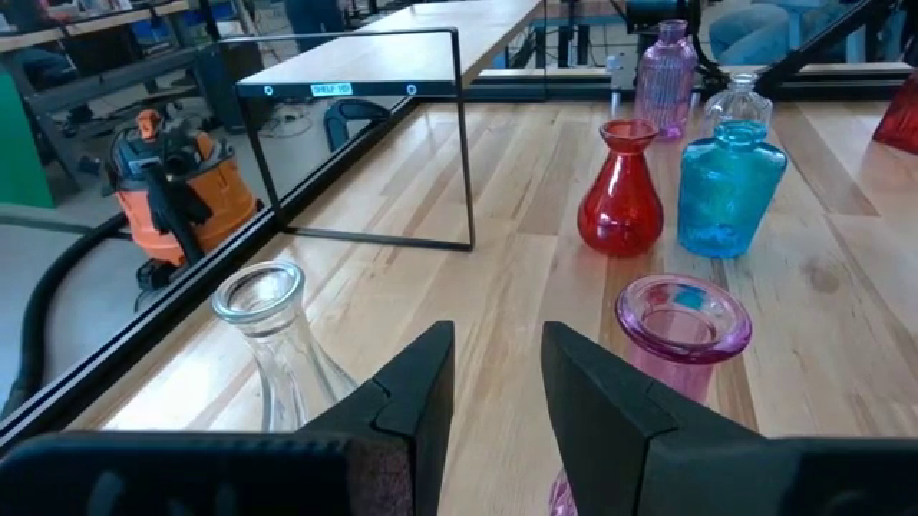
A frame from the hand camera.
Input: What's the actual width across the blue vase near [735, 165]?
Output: 66 mm.
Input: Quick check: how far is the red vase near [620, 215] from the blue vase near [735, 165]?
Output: 86 mm.
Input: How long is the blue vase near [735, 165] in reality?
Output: 105 mm.
